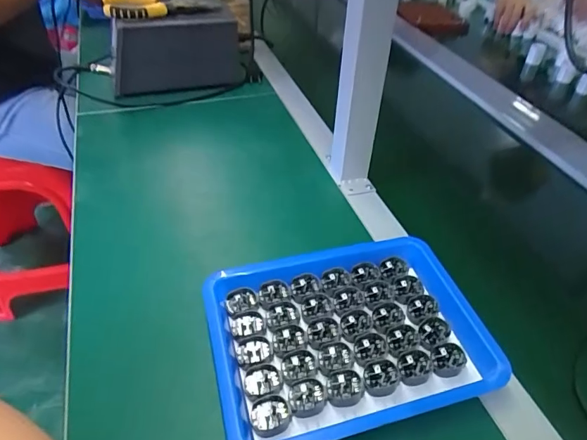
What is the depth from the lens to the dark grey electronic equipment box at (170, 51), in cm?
66.2
